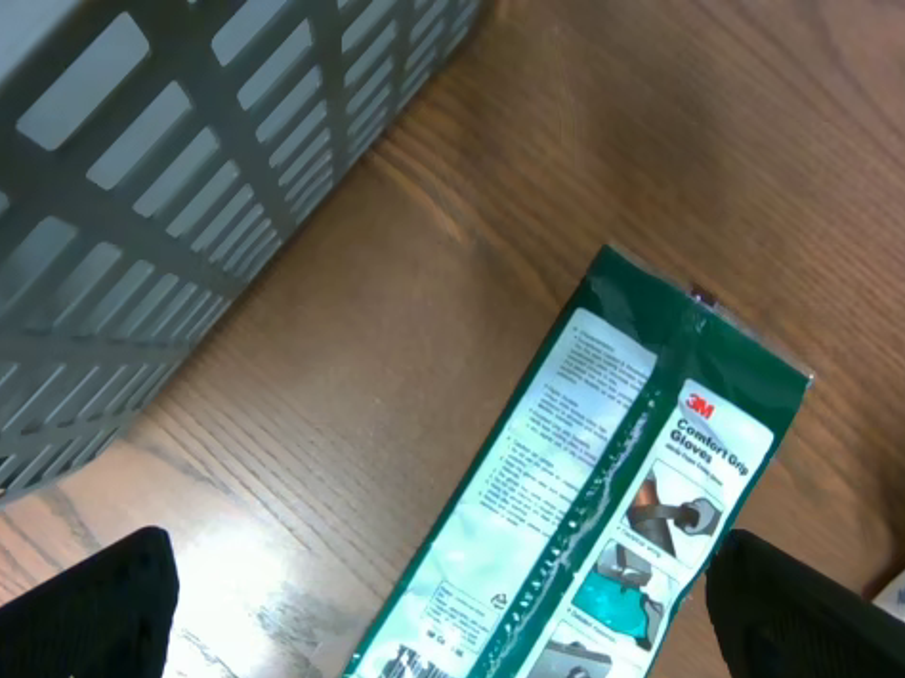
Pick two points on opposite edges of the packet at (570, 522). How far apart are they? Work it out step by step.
Actual span ≈ 12.8 cm
Edges: (473, 463), (684, 591)
Apparent span = √((684 - 473)² + (591 - 463)²) = 247 px
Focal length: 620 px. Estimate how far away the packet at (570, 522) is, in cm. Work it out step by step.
Depth = focal length · actual span / apparent span = 620 · 12.8 / 247 = 32.1 cm
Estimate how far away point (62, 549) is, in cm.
32.0
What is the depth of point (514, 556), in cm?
31.8
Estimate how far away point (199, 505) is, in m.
0.33
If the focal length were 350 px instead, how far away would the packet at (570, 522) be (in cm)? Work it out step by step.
Depth = focal length · actual span / apparent span = 350 · 12.8 / 247 = 18.1 cm
